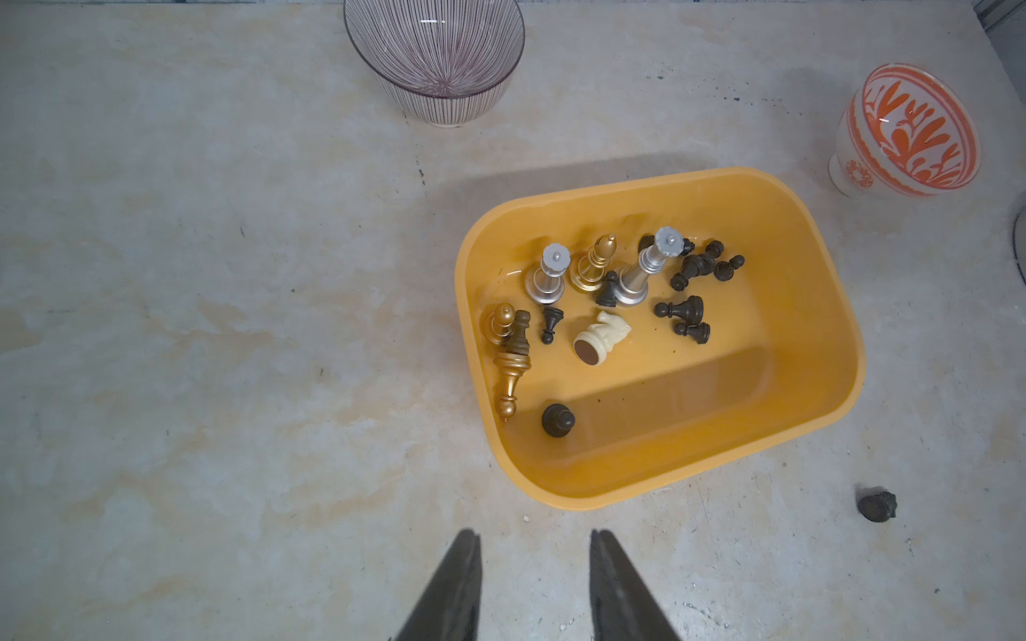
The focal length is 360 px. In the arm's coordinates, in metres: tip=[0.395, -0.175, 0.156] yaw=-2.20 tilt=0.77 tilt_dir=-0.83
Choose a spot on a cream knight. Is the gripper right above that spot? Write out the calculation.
Cream knight: at (602, 335)
Spot straight below the gripper: (481, 483)
Error right in the picture: about 0.079 m
Error up in the picture: about 0.090 m
Picture right, in the arm's axes = (cos(yaw), sin(yaw)) = (cos(-2.20), sin(-2.20)) = (-0.589, -0.808)
Picture up, in the arm's axes = (-sin(yaw), cos(yaw)) = (0.808, -0.589)
Move = error right * picture right + error up * picture up = 0.079 * (-0.589, -0.808) + 0.090 * (0.808, -0.589) = (0.026, -0.117) m
Target = tip + move = (0.395, -0.175) + (0.026, -0.117) = (0.421, -0.292) m
Length of the move = sqrt(0.026^2 + (-0.117)^2) = 0.120 m
Lined up (within 0.02 m)? 0.120 >= 0.02, so no
